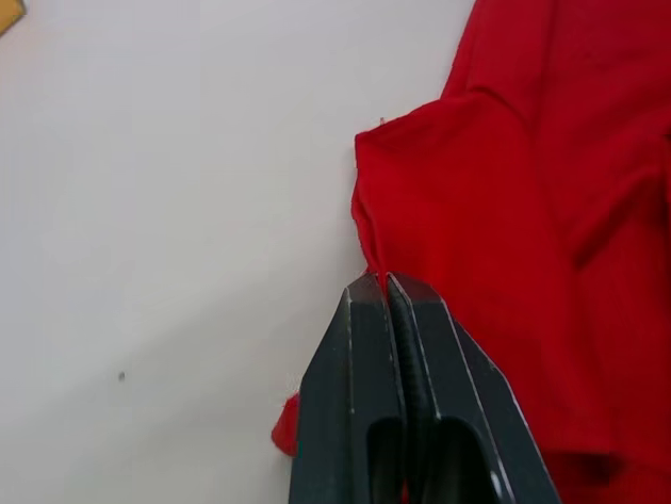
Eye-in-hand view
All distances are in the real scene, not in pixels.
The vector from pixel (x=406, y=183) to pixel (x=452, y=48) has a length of 9.9 cm.
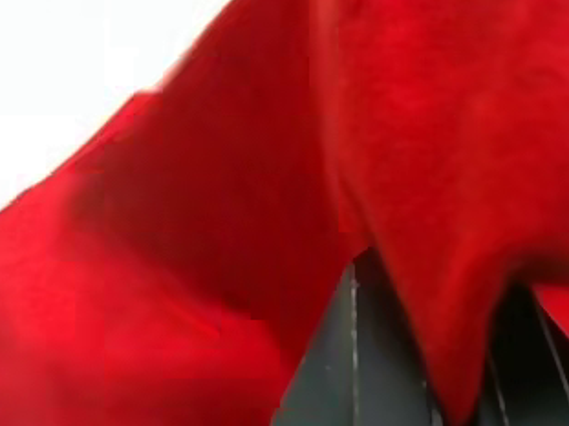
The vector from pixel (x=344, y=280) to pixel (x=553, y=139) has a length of 2.4 cm.
